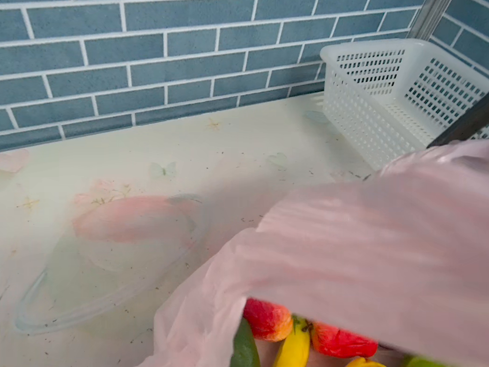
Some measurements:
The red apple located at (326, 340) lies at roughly 31 centimetres from the camera.
